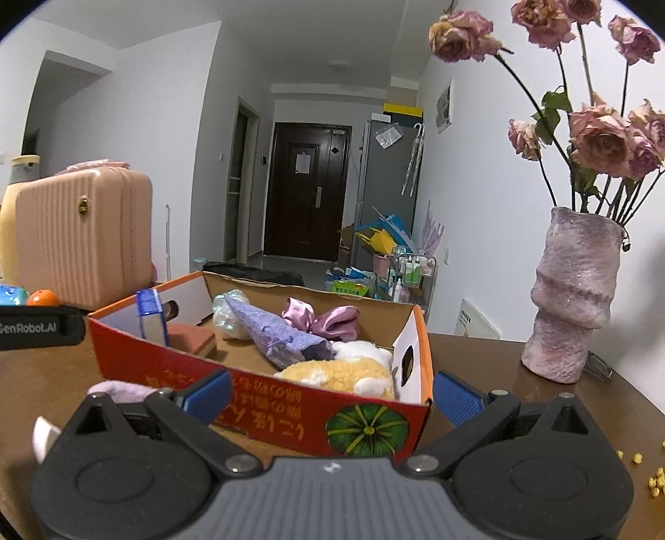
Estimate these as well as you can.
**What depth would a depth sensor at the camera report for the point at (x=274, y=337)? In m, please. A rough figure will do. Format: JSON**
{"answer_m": 0.29}

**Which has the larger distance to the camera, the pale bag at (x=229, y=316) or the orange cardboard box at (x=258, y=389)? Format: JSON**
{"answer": "pale bag"}

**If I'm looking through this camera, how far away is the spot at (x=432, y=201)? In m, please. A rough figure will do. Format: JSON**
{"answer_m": 2.18}

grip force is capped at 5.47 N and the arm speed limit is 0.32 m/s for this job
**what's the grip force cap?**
5.47 N

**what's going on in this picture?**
a black two-fingered gripper is facing an open cardboard box of small items on a brown table, with a vase of flowers, a pink case and a hallway leading to a dark door around it.

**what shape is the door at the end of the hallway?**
it's a tall upright rectangle.

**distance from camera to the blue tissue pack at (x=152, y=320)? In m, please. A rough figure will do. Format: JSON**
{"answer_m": 0.24}

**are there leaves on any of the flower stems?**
yes, a few green ones

